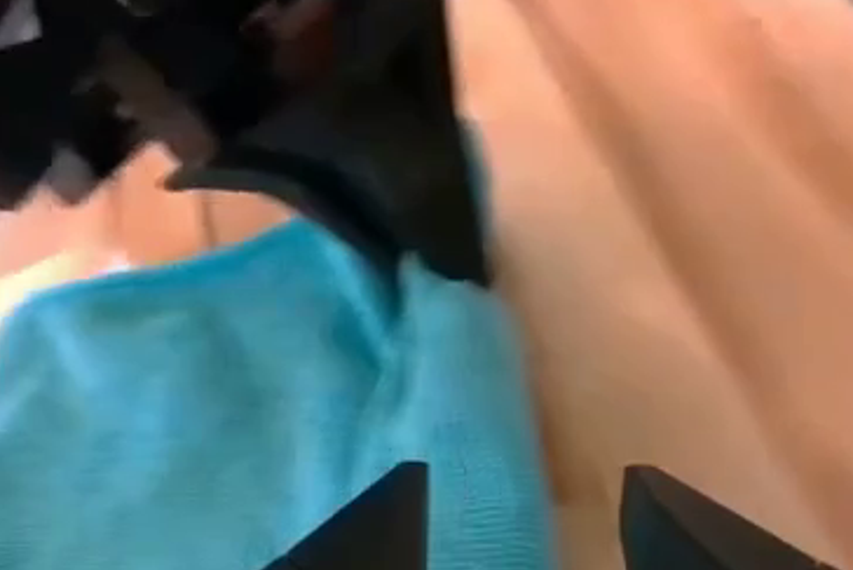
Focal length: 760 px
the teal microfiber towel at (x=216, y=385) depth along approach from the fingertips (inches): 3.8
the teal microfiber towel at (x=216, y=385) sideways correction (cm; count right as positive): -8.0
